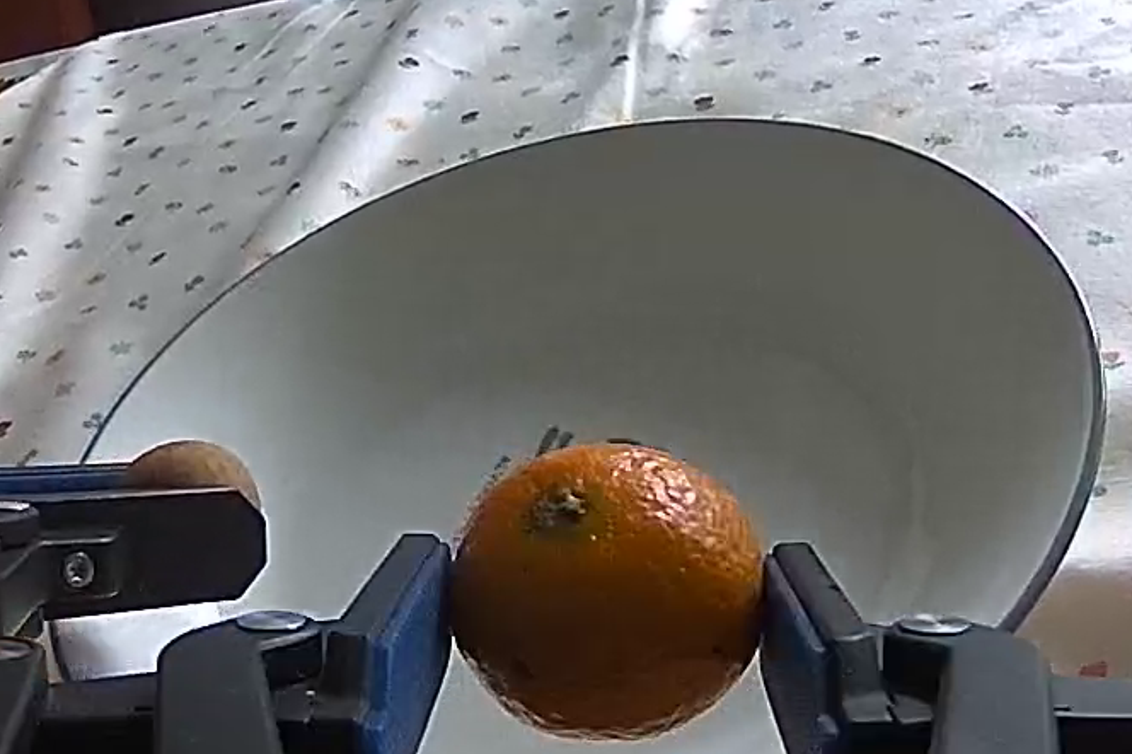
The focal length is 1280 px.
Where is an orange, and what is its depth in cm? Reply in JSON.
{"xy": [609, 585], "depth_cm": 12.8}
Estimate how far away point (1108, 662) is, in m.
0.201
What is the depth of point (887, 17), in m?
0.438
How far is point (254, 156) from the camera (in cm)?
46.6
